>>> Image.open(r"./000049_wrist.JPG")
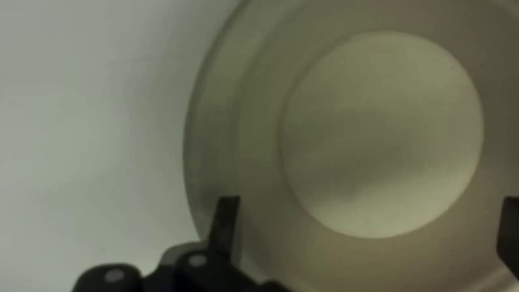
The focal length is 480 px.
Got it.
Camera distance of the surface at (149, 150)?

20.0 centimeters

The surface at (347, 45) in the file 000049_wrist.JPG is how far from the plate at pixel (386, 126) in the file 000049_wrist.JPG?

3.8 centimeters

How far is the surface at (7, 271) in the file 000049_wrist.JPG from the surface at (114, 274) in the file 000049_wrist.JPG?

12.8 centimeters

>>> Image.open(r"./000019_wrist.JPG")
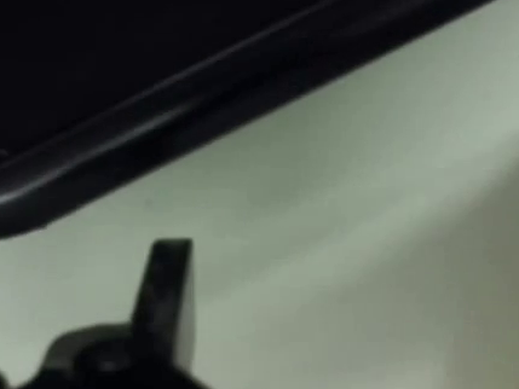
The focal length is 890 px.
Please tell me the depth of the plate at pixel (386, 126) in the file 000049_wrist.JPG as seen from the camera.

20.2 centimeters

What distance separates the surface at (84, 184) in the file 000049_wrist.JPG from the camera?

20.2 centimeters

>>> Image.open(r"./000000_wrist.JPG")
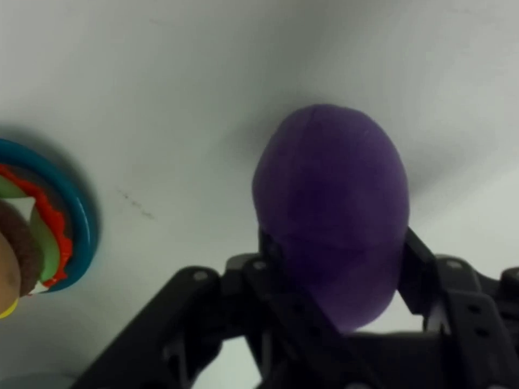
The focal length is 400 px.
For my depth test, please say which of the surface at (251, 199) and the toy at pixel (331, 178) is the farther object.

the surface at (251, 199)

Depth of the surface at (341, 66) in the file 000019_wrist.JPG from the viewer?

17.3 centimeters

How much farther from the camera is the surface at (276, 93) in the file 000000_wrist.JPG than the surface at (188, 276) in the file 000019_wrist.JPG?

4.0 centimeters

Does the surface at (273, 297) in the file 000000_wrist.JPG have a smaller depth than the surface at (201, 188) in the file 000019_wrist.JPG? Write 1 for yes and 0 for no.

1

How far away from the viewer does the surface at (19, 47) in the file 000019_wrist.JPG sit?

19.9 centimeters

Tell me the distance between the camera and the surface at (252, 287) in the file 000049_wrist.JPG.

10.0 centimeters

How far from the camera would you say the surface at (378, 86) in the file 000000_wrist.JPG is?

17.6 centimeters

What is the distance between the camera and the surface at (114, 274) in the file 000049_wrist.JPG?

10.9 centimeters

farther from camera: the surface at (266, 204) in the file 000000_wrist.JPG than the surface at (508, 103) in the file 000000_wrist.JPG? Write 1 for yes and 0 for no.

0

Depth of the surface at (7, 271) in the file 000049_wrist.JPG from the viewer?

20.8 centimeters

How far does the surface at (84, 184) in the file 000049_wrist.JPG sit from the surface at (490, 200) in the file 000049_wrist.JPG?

17.3 centimeters

